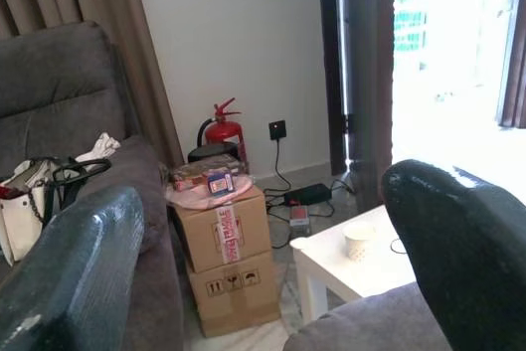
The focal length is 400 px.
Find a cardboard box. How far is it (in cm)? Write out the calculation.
Location: (236, 293)
Endpoints: (197, 302), (276, 286)
Span in the image = √((276 - 197)² + (302 - 286)²) = 81 px
Real span ≈ 23.4 cm
Depth = focal length × real span / span in the image = 400 × 23.4 / 81 = 115.6 cm
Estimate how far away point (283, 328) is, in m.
1.167
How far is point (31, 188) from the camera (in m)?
0.917
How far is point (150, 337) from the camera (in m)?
0.906
